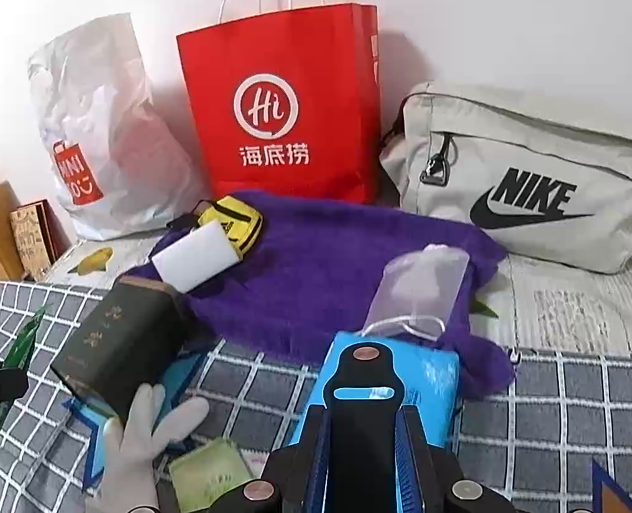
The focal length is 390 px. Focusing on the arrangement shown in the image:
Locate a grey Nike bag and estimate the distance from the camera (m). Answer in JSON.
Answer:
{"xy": [530, 182], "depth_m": 0.367}

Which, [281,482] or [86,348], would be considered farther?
[86,348]

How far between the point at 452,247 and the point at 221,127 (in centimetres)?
32.8

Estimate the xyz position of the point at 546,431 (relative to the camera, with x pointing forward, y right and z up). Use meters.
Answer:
(0.224, 0.168, -0.124)

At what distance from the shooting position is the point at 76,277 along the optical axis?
48.8 centimetres

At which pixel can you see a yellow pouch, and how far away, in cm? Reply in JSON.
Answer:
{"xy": [236, 219], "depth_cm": 48.4}

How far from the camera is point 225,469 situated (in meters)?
0.22

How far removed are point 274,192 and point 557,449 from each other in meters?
0.44

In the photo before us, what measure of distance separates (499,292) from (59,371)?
421 millimetres

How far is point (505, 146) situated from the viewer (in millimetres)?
375

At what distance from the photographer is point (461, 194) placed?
0.40 meters

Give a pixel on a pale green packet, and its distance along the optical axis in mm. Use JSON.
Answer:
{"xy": [208, 472], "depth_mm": 216}

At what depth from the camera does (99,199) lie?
0.48m

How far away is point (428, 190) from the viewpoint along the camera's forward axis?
42.4 centimetres

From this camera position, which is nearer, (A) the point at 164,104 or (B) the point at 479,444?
(B) the point at 479,444

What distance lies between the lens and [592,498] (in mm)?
174

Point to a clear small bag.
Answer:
(421, 285)

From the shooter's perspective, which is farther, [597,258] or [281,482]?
[597,258]

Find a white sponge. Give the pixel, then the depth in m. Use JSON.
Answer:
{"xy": [195, 257], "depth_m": 0.375}

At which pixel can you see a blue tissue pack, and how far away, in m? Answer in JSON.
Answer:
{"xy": [436, 388], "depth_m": 0.214}

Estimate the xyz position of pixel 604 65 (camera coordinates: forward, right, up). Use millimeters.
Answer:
(395, 398, 306)

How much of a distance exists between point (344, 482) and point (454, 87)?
16.79 inches

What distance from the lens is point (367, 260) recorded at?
1.365ft
